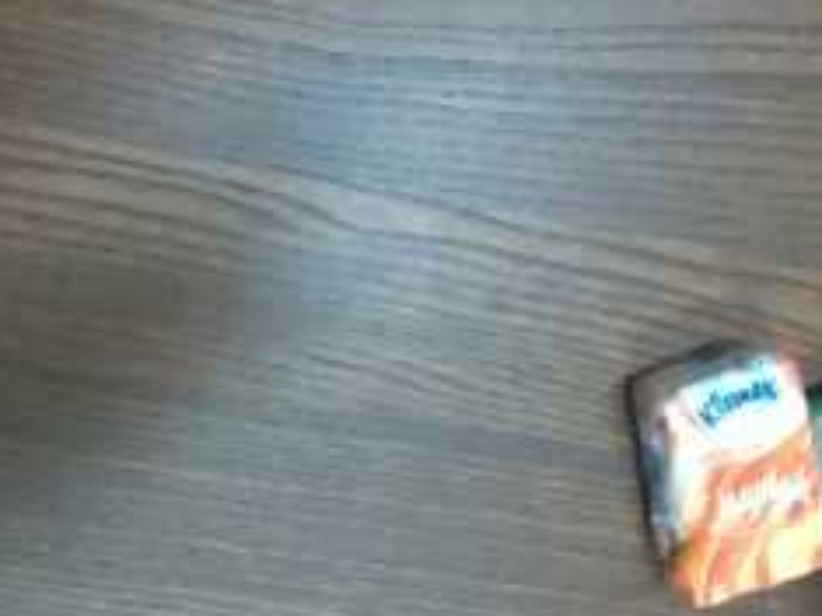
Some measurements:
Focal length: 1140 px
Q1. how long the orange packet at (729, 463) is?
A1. close to 7.8 centimetres

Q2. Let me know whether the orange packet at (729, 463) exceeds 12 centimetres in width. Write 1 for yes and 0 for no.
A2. 0

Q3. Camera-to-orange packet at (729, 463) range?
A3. Maybe 36.1 centimetres.

